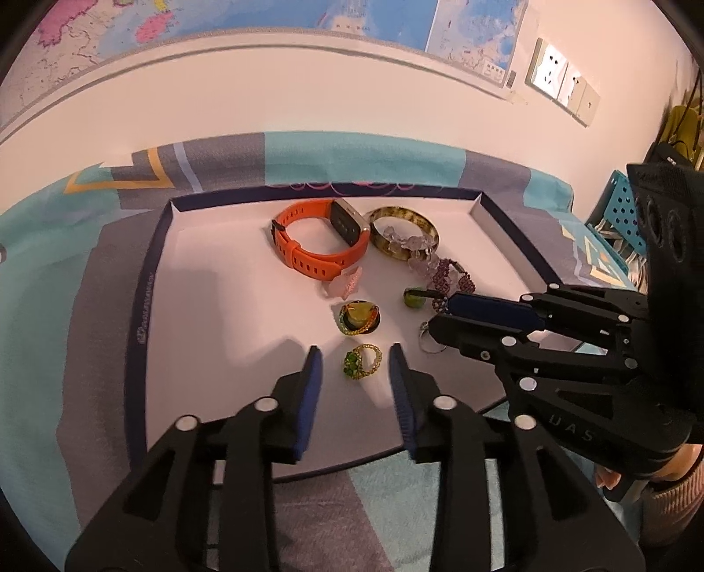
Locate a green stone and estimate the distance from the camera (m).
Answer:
[362, 362], 0.143 m

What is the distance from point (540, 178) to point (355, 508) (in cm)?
54.4

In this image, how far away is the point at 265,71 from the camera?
185 mm

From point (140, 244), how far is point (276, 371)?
15.4 cm

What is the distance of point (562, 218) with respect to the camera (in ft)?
1.200

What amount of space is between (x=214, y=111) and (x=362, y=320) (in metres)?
0.238

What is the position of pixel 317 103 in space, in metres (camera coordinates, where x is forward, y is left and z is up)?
(0.229, 0.037, 0.183)

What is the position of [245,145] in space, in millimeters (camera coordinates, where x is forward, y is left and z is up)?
(222, 105, 134)

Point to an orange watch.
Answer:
(319, 247)

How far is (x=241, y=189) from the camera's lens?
182 mm

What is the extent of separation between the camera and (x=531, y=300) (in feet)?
0.421

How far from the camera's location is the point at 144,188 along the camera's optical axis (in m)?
0.203

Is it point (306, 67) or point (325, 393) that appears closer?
point (325, 393)

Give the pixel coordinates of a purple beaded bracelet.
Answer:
(445, 281)

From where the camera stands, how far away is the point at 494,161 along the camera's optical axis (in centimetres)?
33.9

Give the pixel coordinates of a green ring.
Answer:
[414, 299]

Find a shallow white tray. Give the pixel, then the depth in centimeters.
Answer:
(150,308), 11.6 centimeters

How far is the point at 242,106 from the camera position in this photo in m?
0.205

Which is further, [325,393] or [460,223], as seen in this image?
[460,223]

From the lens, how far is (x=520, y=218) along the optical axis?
298mm

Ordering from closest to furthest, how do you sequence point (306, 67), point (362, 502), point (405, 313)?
point (362, 502) < point (405, 313) < point (306, 67)

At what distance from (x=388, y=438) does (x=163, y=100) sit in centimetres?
32.3

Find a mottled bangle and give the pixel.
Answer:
[403,233]
